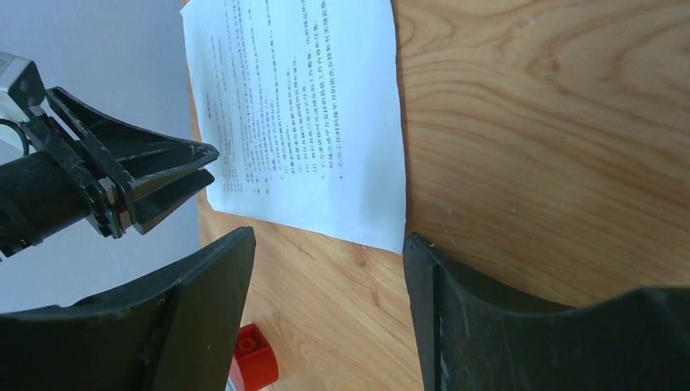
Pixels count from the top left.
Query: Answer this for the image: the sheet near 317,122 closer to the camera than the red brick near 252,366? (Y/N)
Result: Y
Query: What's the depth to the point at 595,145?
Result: I'd say 0.092 meters.
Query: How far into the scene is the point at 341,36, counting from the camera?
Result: Approximately 0.170 meters.
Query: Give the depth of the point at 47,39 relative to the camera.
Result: 0.358 meters, roughly.
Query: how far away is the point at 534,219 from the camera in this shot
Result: Roughly 0.108 meters from the viewpoint.
